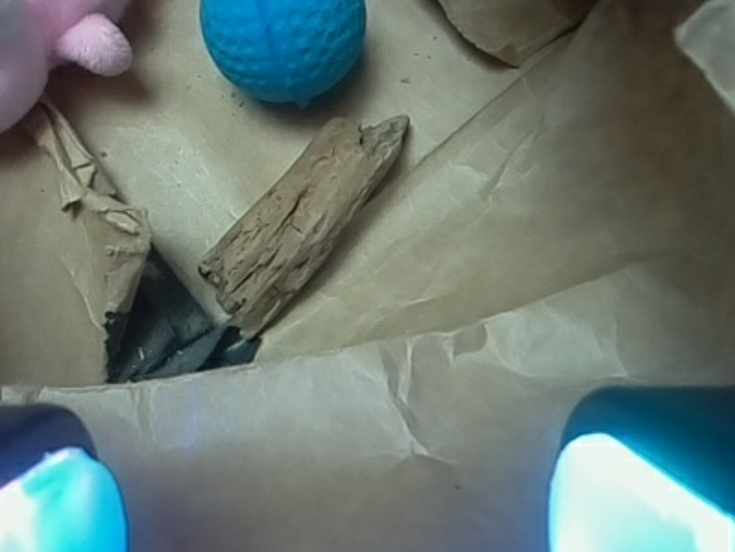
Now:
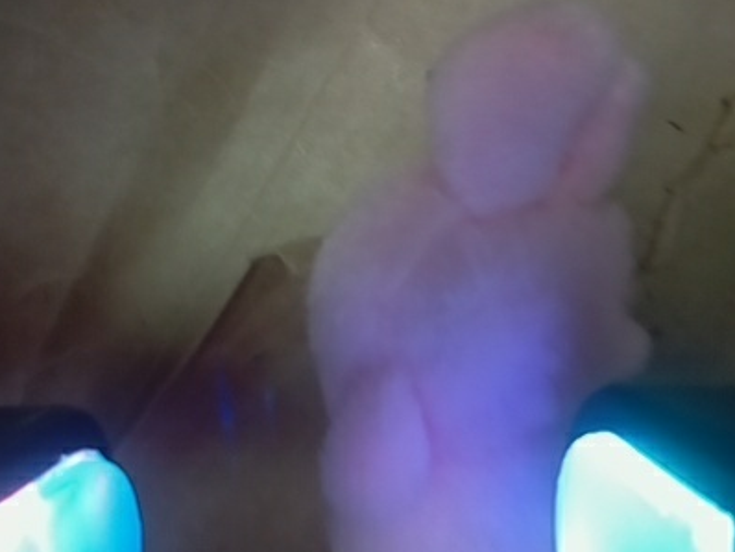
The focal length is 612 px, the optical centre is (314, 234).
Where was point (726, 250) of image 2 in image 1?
[148, 10]
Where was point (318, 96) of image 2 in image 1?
out of view
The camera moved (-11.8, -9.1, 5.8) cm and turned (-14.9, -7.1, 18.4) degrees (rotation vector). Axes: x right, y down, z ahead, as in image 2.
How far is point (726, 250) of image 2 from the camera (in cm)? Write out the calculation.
In image 1: (148, 10)
Lens distortion: too large to triangulate
Estimated depth ≈ 9.6 cm
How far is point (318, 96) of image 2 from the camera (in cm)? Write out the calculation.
In image 1: out of view, so can't triangulate
Estimated depth ≈ 10.0 cm
